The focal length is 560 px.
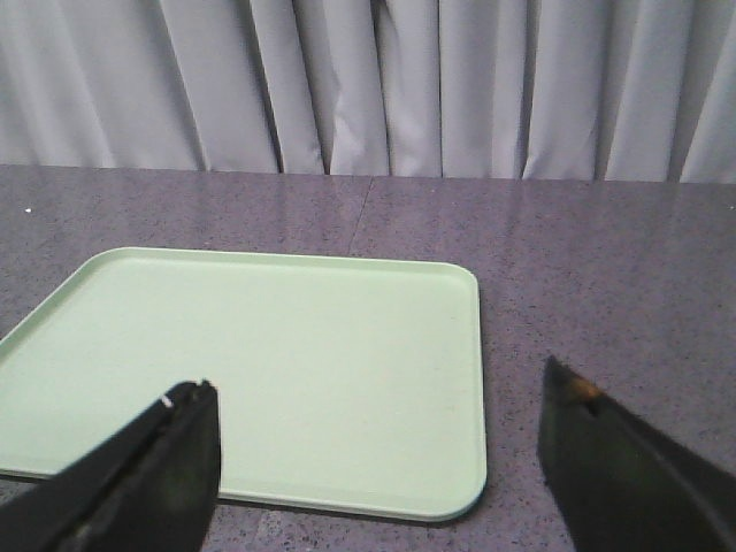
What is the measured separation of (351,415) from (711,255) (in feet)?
1.31

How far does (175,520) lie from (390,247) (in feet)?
1.65

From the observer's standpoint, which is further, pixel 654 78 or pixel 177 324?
pixel 654 78

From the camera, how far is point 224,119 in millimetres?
752

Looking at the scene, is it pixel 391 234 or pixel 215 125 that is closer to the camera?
pixel 391 234

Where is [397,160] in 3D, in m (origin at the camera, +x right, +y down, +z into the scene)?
(0.044, -0.137, 0.759)

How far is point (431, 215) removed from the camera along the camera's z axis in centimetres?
65.2

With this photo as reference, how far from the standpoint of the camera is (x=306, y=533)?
0.32m

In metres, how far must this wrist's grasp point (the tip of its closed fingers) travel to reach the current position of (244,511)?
0.25

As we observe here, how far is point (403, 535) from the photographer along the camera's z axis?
316 millimetres

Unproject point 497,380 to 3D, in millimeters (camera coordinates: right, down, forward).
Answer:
(98, 86, 416)

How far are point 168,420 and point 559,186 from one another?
0.68 m

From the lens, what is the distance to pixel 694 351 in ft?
1.44

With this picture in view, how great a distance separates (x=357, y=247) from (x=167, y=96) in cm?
36.2

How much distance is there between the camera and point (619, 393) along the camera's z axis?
15.81 inches

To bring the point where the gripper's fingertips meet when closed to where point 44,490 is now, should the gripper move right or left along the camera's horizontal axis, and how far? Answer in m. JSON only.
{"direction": "left", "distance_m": 0.046}

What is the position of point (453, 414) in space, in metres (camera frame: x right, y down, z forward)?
(0.061, 0.103, 0.386)

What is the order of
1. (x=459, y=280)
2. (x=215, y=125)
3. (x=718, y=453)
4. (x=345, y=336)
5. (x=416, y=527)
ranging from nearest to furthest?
(x=416, y=527)
(x=718, y=453)
(x=345, y=336)
(x=459, y=280)
(x=215, y=125)

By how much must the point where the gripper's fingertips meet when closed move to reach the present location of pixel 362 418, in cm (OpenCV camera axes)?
(-0.4, 7.4, 26.9)

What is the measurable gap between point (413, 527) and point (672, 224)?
0.46 metres

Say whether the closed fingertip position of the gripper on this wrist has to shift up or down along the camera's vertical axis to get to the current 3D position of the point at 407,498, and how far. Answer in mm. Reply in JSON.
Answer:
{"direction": "down", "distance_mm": 106}

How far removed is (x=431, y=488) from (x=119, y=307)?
1.064 ft

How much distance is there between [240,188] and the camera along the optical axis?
0.74 meters

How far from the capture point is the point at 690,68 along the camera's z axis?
2.124ft

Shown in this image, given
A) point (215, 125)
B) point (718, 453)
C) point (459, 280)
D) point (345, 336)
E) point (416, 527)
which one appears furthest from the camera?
point (215, 125)

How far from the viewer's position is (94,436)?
38.3 cm

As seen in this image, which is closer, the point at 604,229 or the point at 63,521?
the point at 63,521
